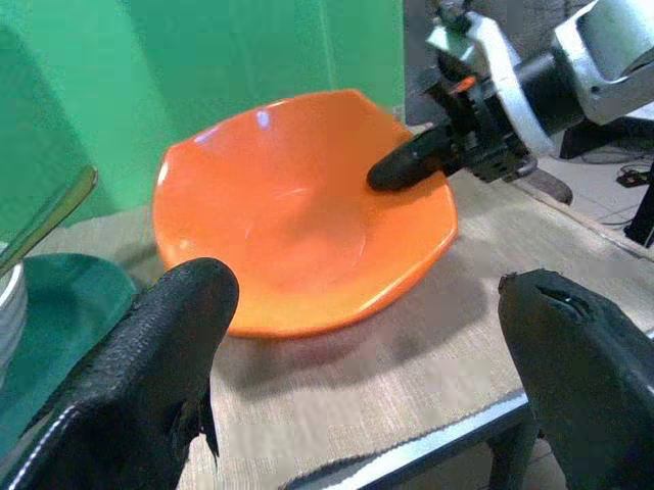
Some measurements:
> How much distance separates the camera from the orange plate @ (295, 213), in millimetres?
It's 347 mm away.
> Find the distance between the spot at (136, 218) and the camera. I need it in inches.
Somewhere near 16.6 in.
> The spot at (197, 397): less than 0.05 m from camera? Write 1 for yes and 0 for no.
0
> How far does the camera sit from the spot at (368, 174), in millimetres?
Its depth is about 321 mm.
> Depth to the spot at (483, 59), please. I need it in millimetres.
Maybe 247 mm.
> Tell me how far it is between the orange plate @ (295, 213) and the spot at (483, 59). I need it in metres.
About 0.178 m apart.
